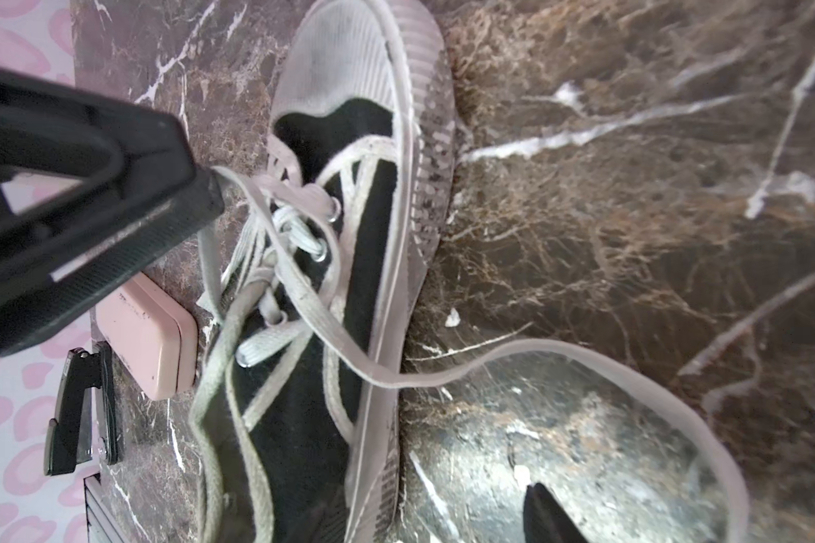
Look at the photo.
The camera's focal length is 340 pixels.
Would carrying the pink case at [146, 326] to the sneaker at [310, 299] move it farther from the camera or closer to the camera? closer
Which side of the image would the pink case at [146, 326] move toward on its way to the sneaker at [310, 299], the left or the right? right
